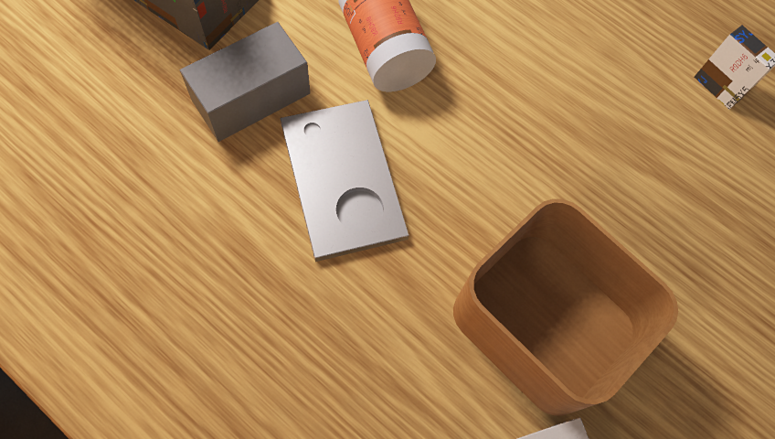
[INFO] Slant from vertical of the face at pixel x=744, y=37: 89 degrees
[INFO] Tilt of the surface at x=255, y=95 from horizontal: 90 degrees
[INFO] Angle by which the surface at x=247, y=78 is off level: 0 degrees
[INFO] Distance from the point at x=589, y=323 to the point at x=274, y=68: 29.0 cm
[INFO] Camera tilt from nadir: 22 degrees
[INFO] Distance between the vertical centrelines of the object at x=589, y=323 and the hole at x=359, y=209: 15.4 cm
